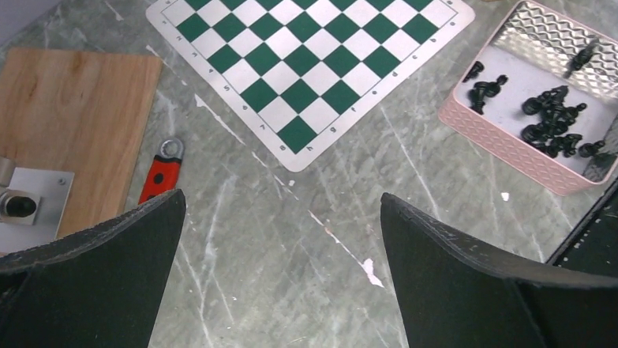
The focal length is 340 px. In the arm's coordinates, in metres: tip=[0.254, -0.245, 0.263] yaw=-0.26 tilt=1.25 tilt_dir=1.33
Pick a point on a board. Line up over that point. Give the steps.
Board: pixel (304, 39)
Where the gripper would land: (301, 254)
Offset right in the picture ≈ 0.004 m
Offset up in the picture ≈ 0.280 m
Picture right, in the arm's axes = (cos(yaw), sin(yaw)) = (cos(-0.26), sin(-0.26)) = (0.966, -0.257)
Picture up, in the arm's axes = (-sin(yaw), cos(yaw)) = (0.257, 0.966)
Move = offset right · picture right + offset up · picture up = 0.004 · (0.966, -0.257) + 0.280 · (0.257, 0.966) = (0.076, 0.269) m
Goal = tip + move = (0.254, -0.245) + (0.076, 0.269) = (0.330, 0.024) m
Length of the move = √(0.076² + 0.269²) = 0.280 m
Lined up to begin with (within 0.02 m)? 0.280 ≥ 0.02, so no
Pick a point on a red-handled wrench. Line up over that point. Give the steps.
Red-handled wrench: pixel (164, 170)
Where the gripper would land: (301, 254)
Offset right in the picture ≈ -0.163 m
Offset up in the picture ≈ 0.095 m
Picture right, in the arm's axes = (cos(yaw), sin(yaw)) = (cos(-0.26), sin(-0.26)) = (0.966, -0.257)
Picture up, in the arm's axes = (-sin(yaw), cos(yaw)) = (0.257, 0.966)
Move = offset right · picture right + offset up · picture up = -0.163 · (0.966, -0.257) + 0.095 · (0.257, 0.966) = (-0.133, 0.134) m
Goal = tip + move = (0.254, -0.245) + (-0.133, 0.134) = (0.121, -0.111) m
Length of the move = √((-0.133)² + 0.134²) = 0.189 m
Lined up to begin with (within 0.02 m)? 0.189 ≥ 0.02, so no
